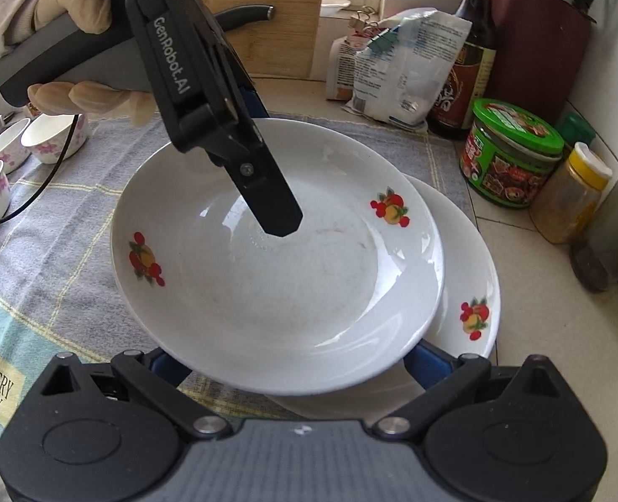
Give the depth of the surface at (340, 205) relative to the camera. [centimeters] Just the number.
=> 18.9
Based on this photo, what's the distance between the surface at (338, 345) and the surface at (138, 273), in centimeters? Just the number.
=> 9.5
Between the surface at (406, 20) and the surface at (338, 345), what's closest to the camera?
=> surface at (338, 345)
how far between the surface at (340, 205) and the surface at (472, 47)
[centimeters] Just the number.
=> 24.8
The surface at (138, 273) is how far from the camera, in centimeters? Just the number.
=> 12.3
